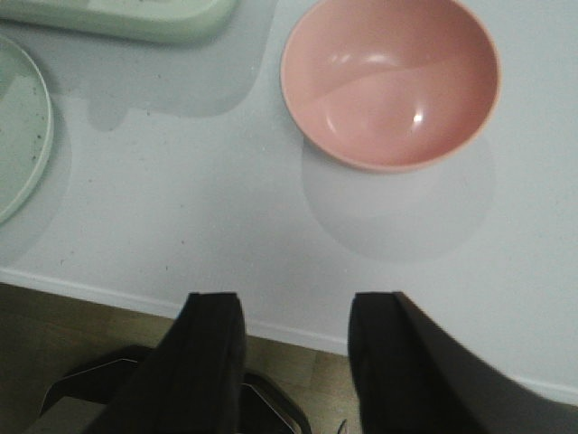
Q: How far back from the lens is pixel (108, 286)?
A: Roughly 309 millimetres.
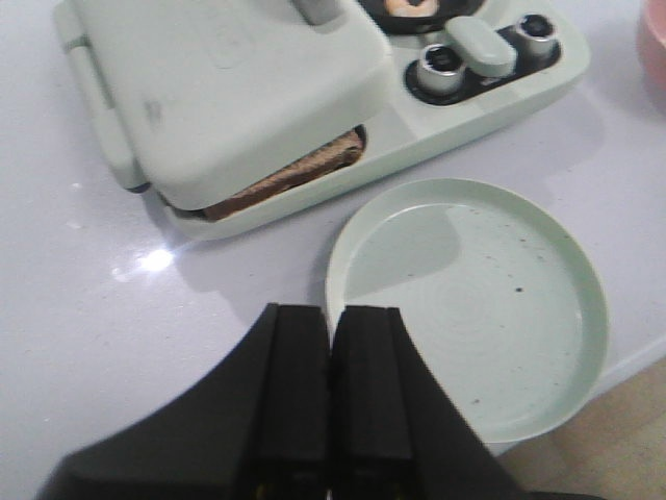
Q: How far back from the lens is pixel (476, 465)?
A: Roughly 69 millimetres.
